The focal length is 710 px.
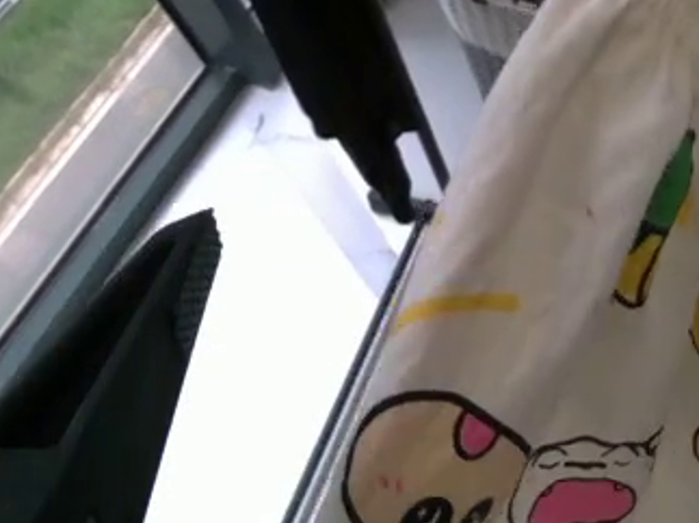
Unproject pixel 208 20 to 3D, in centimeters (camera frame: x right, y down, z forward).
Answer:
(-24.4, -42.7, 127.4)

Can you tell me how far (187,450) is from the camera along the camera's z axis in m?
1.05

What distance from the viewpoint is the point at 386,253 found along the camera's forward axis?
3.621 ft

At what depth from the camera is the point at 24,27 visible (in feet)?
3.79

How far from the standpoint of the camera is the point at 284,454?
1008 millimetres

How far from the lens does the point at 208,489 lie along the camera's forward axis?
1.01 meters

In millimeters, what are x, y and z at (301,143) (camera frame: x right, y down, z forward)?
(-80, -209, 1269)

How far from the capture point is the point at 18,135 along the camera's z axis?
1.19m

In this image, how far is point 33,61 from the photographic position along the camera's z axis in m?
1.17

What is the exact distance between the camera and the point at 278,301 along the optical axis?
3.698ft

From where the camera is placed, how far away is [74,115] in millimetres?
1244
